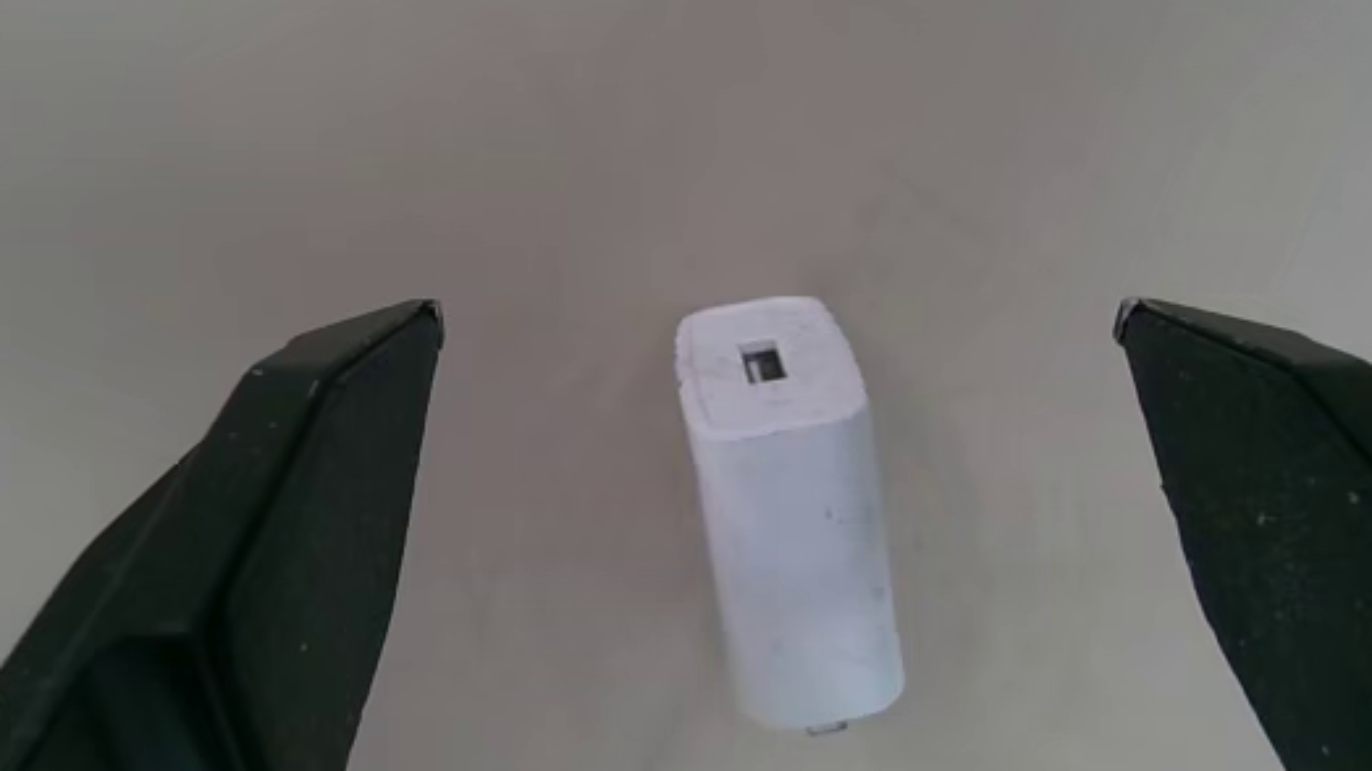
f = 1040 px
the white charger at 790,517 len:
2.2 inches
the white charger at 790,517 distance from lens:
4.9 inches
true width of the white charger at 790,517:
0.9 inches
